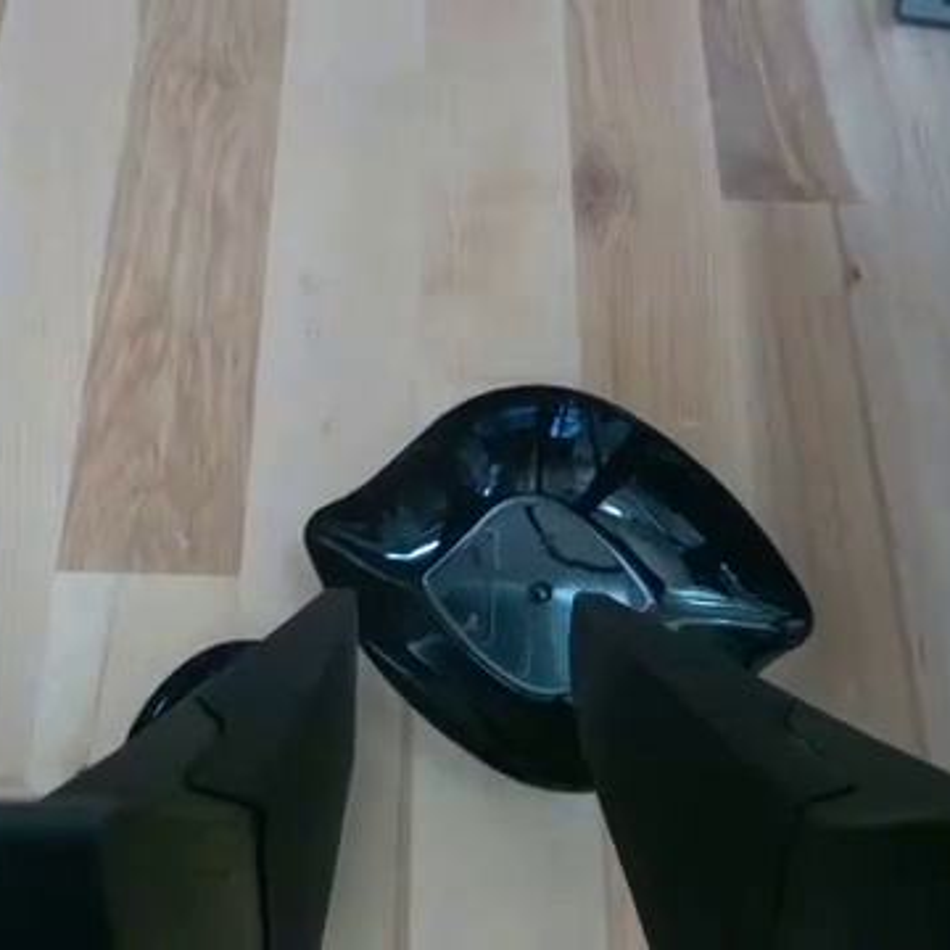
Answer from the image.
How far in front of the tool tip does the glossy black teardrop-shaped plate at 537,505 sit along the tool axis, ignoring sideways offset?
That'd be 78 millimeters.
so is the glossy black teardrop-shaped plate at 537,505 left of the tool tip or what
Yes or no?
no
